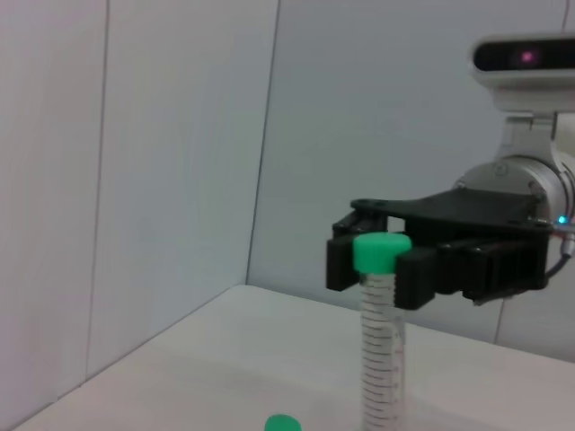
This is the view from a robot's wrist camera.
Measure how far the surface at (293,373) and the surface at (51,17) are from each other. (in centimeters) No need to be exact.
42 cm
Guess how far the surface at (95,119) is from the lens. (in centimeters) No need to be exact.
47 cm
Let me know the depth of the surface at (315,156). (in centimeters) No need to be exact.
82 cm
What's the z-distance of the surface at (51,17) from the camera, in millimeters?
399 mm
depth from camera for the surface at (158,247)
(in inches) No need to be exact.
24 in
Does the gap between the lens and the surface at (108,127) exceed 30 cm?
yes
